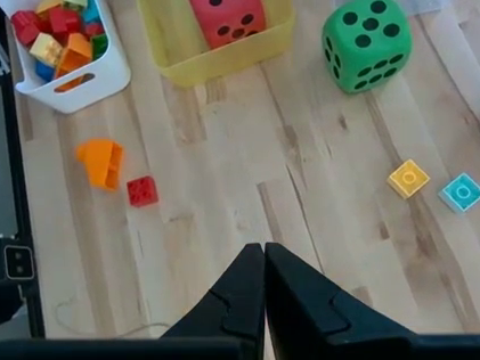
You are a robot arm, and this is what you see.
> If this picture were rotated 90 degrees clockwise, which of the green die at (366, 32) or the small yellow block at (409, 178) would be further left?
the small yellow block
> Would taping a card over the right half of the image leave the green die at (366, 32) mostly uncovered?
no
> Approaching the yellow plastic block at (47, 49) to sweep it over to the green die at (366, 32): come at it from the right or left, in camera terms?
left
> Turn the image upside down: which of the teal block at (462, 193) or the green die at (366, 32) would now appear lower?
the green die
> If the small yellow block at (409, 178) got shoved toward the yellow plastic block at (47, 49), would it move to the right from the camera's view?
no
